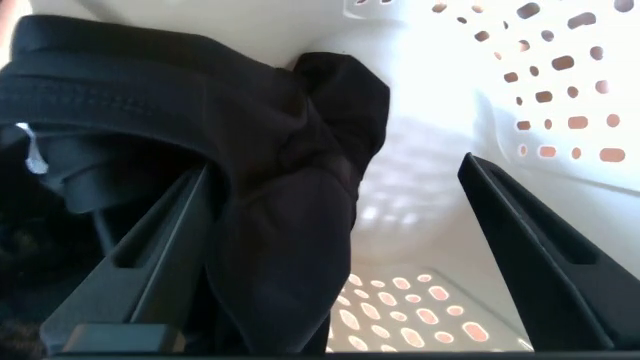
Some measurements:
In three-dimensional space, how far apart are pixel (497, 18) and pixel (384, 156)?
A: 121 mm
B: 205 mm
B

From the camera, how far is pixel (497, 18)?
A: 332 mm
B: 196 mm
A

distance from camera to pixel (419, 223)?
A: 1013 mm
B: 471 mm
B

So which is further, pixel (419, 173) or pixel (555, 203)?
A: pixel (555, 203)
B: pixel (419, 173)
B

